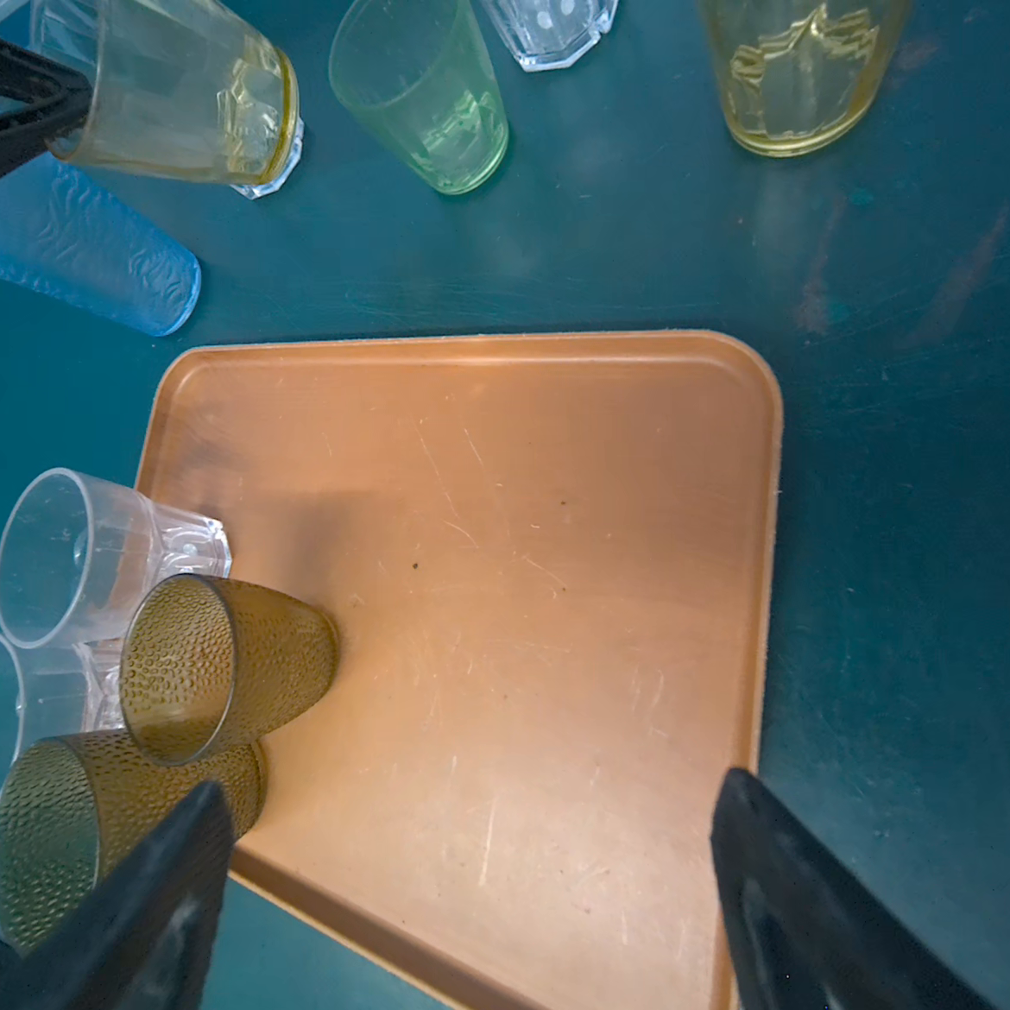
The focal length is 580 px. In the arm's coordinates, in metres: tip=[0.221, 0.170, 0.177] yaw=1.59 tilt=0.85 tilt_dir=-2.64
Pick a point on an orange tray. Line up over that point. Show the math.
Orange tray: at (512, 501)
Going straight down, the gripper lands at: (636, 707)
Offset right in the picture ≈ -0.050 m
Offset up in the picture ≈ 0.084 m
Picture right, in the arm's axes = (cos(yaw), sin(yaw)) = (cos(1.59), sin(1.59)) = (-0.019, 1.000)
Picture up, in the arm's axes = (-sin(yaw), cos(yaw)) = (-1.000, -0.019)
Move = offset right * picture right + offset up * picture up = -0.050 * (-0.019, 1.000) + 0.084 * (-1.000, -0.019) = (-0.083, -0.052) m
Goal = tip + move = (0.221, 0.170) + (-0.083, -0.052) = (0.138, 0.118) m
Distance to move = sqrt((-0.083)^2 + (-0.052)^2) = 0.098 m
Lined up to begin with (within 0.02 m)? 0.098 >= 0.02, so no
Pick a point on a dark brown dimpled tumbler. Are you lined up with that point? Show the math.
Dark brown dimpled tumbler: at (230, 653)
Going straight down, the gripper lands at: (636, 707)
Offset right in the picture ≈ -0.158 m
Offset up in the picture ≈ 0.020 m
Picture right, in the arm's axes = (cos(yaw), sin(yaw)) = (cos(1.59), sin(1.59)) = (-0.019, 1.000)
Picture up, in the arm's axes = (-sin(yaw), cos(yaw)) = (-1.000, -0.019)
Move = offset right * picture right + offset up * picture up = -0.158 * (-0.019, 1.000) + 0.020 * (-1.000, -0.019) = (-0.017, -0.158) m
Goal = tip + move = (0.221, 0.170) + (-0.017, -0.158) = (0.204, 0.012) m
Distance to move = sqrt((-0.017)^2 + (-0.158)^2) = 0.159 m
Lined up (within 0.02 m)? 0.159 >= 0.02, so no
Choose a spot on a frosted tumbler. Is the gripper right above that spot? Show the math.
Frosted tumbler: at (91, 545)
Going straight down, the gripper lands at: (636, 707)
Offset right in the picture ≈ -0.229 m
Offset up in the picture ≈ 0.065 m
Picture right, in the arm's axes = (cos(yaw), sin(yaw)) = (cos(1.59), sin(1.59)) = (-0.019, 1.000)
Picture up, in the arm's axes = (-sin(yaw), cos(yaw)) = (-1.000, -0.019)
Move = offset right * picture right + offset up * picture up = -0.229 * (-0.019, 1.000) + 0.065 * (-1.000, -0.019) = (-0.061, -0.230) m
Goal = tip + move = (0.221, 0.170) + (-0.061, -0.230) = (0.160, -0.060) m
Distance to move = sqrt((-0.061)^2 + (-0.230)^2) = 0.238 m
Lined up (within 0.02 m)? 0.238 >= 0.02, so no
